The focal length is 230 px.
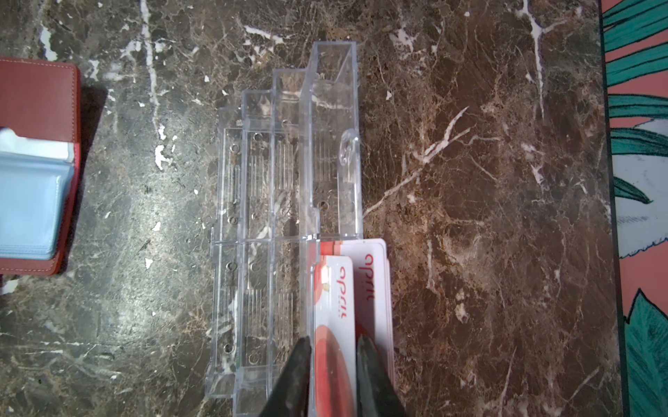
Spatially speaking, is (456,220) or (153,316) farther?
(456,220)

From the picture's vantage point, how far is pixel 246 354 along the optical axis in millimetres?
193

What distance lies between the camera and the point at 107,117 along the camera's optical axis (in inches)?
8.02

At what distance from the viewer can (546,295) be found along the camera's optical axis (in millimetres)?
230

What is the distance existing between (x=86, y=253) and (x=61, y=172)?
2.50 inches

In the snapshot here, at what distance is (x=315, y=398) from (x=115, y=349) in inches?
6.94

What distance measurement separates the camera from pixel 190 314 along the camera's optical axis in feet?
0.631

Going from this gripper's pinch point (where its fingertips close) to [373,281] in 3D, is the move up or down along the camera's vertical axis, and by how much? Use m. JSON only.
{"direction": "up", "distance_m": 0.023}

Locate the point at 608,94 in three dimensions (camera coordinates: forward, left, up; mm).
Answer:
(268, -316, 131)

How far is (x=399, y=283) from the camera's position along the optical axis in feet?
0.705

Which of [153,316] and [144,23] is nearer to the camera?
[153,316]

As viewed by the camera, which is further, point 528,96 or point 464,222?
point 528,96

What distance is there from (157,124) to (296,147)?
0.407ft

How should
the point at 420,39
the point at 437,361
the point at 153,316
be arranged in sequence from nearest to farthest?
1. the point at 153,316
2. the point at 437,361
3. the point at 420,39

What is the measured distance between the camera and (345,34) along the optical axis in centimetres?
24.0

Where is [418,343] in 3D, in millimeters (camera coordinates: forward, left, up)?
(210, -77, -107)

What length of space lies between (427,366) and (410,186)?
0.154m

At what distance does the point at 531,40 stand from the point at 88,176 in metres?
0.462

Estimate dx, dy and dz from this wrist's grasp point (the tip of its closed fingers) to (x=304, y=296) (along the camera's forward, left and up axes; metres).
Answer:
(0.108, 0.022, -0.015)

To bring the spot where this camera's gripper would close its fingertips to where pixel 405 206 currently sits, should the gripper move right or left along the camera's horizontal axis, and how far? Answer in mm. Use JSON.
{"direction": "right", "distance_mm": 72}

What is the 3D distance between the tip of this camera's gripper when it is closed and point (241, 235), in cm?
13.9

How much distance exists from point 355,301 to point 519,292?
210mm

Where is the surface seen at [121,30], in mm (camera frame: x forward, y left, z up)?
(214, 192, 159)

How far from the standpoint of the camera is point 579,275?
237mm

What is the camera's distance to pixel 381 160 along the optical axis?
0.228m

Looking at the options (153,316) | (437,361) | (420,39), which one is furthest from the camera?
(420,39)

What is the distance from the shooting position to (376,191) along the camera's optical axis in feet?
0.731
